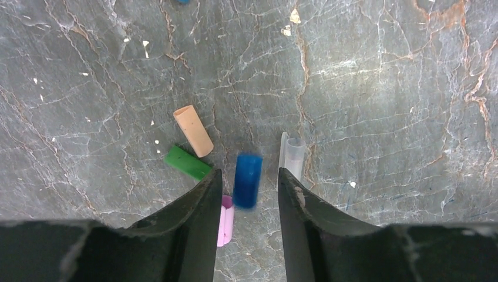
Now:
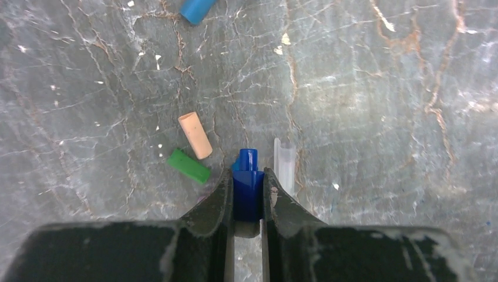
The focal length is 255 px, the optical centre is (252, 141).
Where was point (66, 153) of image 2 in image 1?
[60, 150]
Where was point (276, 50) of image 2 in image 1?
[284, 30]
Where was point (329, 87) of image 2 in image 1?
[347, 74]
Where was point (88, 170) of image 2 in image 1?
[85, 166]
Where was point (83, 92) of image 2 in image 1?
[68, 85]
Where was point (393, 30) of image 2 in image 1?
[432, 0]
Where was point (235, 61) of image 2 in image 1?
[235, 46]
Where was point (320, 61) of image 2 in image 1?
[338, 43]
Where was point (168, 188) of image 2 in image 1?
[169, 185]
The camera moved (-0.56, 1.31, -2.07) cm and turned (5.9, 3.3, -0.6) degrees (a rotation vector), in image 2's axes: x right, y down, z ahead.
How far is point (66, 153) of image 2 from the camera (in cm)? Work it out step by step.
In image 1: (60, 150)
Lens distortion: small
Without the rotation = (60, 150) rotated by (-5.9, -3.3, 0.6) degrees = (34, 175)
Parallax in x = 34 - 66 = -32 px
Pixels from centre = 34 - 252 = -218 px
Depth = (focal length * move right - pixels from centre * move ahead) / parallax = (255 * (-0.56) - (-218) * (-2.07)) / (-32) = (-142.8 - 451.26) / (-32) = -594.06 / (-32) = 18.6 cm
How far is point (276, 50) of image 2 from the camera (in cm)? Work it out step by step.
In image 1: (284, 30)
Lens distortion: small
Without the rotation = (284, 30) rotated by (-5.9, -3.3, 0.6) degrees = (269, 61)
Parallax in y = 61 - 50 = 11 px
Pixels from centre = 61 - 141 = -80 px
Depth = (focal length * move down - pixels from centre * move ahead) / parallax = (255 * 1.31 - (-80) * (-2.07)) / 11 = (334.05 - 165.6) / 11 = 168.45 / 11 = 15.3 cm
